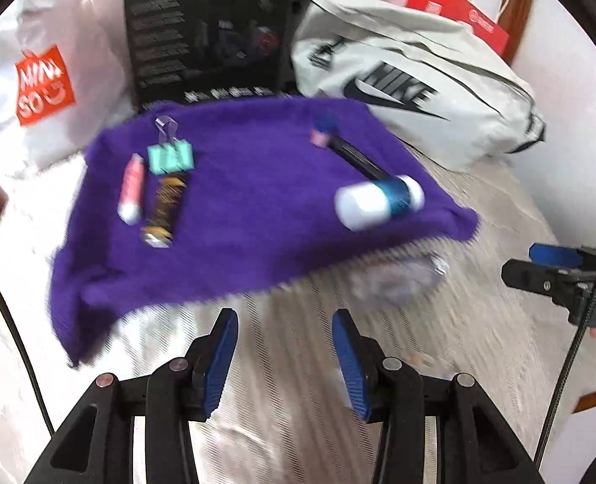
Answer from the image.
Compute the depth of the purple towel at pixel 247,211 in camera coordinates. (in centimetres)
Around 21.6 centimetres.
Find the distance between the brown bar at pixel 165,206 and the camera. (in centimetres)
Around 19.4 centimetres.
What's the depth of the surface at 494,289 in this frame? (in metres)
Around 0.215 metres.
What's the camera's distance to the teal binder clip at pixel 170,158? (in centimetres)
Around 22.4 centimetres.
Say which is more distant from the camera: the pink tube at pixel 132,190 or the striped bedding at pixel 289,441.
The pink tube.
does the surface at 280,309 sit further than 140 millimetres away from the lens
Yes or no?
Yes.
